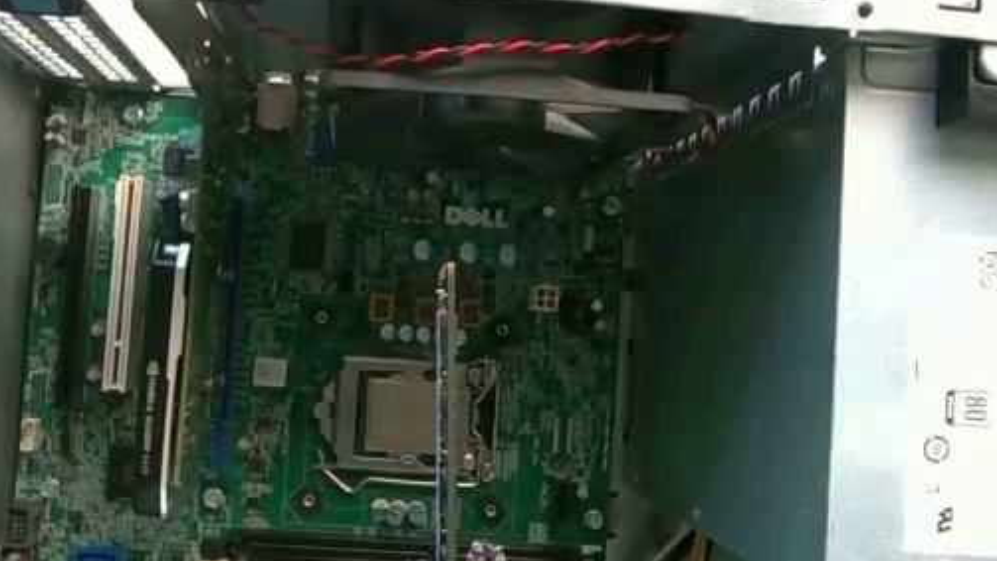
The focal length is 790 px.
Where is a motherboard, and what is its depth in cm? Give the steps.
Position in the image: (230, 403)
Edges: (25, 385), (611, 412)
Size in pixels = sqrt((611 - 25)^2 + (412 - 385)^2) = 587 px
True size: about 24.2 cm
Depth = focal length * true size / size in pixels = 790 * 24.2 / 587 = 32.6 cm
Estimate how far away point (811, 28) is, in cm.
18.4
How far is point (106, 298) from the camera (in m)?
0.316
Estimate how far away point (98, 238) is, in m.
0.321
